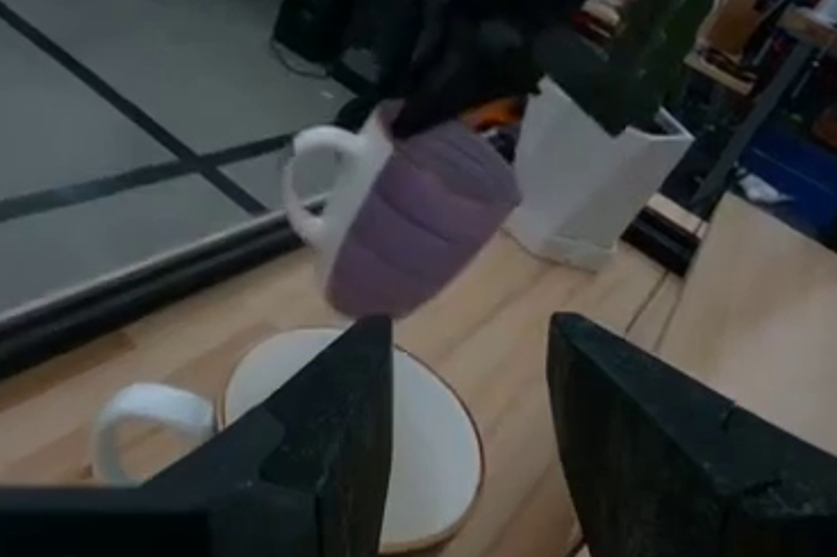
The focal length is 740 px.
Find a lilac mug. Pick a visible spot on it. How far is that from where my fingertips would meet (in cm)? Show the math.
Where the fingertips would meet: pixel (480, 351), depth ≈ 11.0 cm
Lilac mug: pixel (424, 196), depth ≈ 33.2 cm
Forward = object depth - fingertip depth = 33.2 - 11.0 = 22.2 cm
Right of the fingertips ≈ -0.5 cm
Down from the fingertips ≈ -3.1 cm
Distance = sqrt(forward^2 + right^2 + down^2) = sqrt(22.2^2 + (-0.5)^2 + (-3.1)^2) = 22.4 cm
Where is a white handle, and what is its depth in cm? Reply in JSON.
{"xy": [146, 401], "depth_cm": 24.8}
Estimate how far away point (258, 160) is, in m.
2.378
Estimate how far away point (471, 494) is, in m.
0.238
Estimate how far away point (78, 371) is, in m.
0.357
